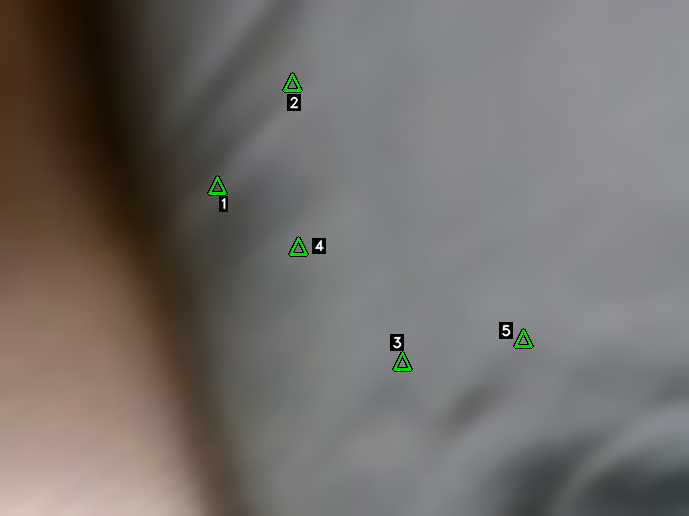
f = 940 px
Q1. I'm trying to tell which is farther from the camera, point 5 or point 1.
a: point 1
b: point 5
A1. b

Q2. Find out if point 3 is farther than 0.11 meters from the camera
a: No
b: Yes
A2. b

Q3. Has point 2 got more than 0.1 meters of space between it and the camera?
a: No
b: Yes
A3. b

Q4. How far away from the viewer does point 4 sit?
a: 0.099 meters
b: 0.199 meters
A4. b

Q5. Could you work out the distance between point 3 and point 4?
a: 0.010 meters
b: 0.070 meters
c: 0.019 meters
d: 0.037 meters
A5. d

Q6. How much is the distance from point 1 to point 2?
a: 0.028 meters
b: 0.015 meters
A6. a

